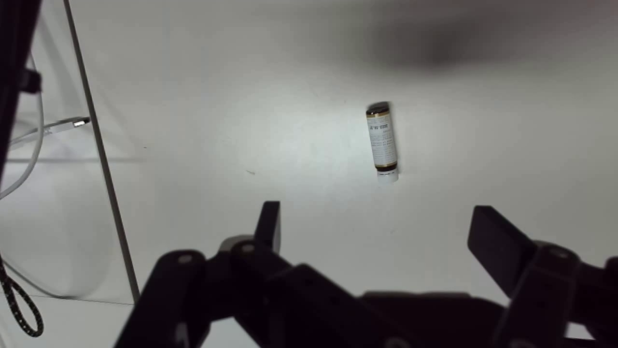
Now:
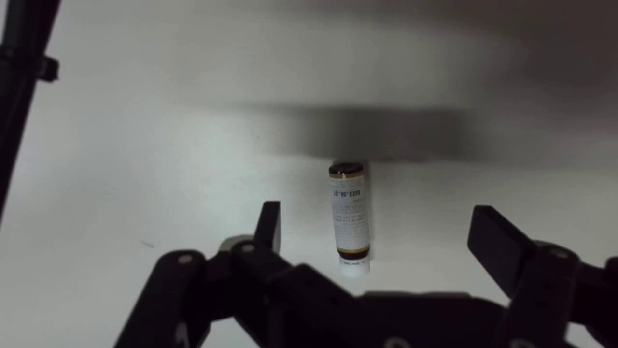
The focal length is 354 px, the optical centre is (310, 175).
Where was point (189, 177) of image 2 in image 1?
[274, 125]
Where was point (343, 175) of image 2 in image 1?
[375, 114]
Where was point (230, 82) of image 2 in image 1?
[296, 59]
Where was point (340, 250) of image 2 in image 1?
[376, 166]
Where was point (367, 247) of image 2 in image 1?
[395, 162]
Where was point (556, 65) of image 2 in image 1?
[525, 21]
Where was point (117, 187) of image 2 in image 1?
[229, 136]
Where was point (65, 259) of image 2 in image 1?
[201, 185]
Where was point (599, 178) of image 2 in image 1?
[564, 100]
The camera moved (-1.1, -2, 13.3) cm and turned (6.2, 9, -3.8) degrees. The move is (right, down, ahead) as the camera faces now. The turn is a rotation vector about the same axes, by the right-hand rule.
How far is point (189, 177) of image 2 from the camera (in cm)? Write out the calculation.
Same point in image 1: (274, 125)
Lens distortion: small
With the camera's turn undone = (274, 125) rotated by (-6.2, -9, 3.8) degrees = (219, 159)
Shift in x = 219 − 189 = 30 px
Pixels from centre = 219 − 310 = -91 px
Depth = (focal length × move right − pixels from centre × move ahead) / shift = (354 × (-1.1) − (-91) × 13.3) / 30 = (-389.4 − (-1210.3)) / 30 = 820.9 / 30 = 27.4 cm
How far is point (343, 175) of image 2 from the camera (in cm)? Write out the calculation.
Same point in image 1: (375, 114)
Lens distortion: small
With the camera's turn undone = (375, 114) rotated by (-6.2, -9, 3.8) degrees = (321, 156)
Shift in x = 321 − 343 = -22 px
Pixels from centre = 321 − 310 = 11 px
Depth = (focal length × move right − pixels from centre × move ahead) / shift = (354 × (-1.1) − 11 × 13.3) / (-22) = (-389.4 − 146.3) / (-22) = -535.7 / (-22) = 24.4 cm
